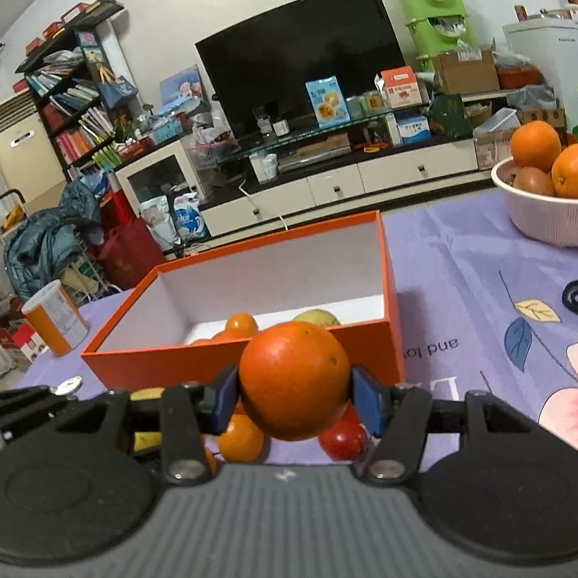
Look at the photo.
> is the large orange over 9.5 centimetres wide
Nope.
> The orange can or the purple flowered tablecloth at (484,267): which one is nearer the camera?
The purple flowered tablecloth.
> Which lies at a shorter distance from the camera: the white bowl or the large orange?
The large orange.
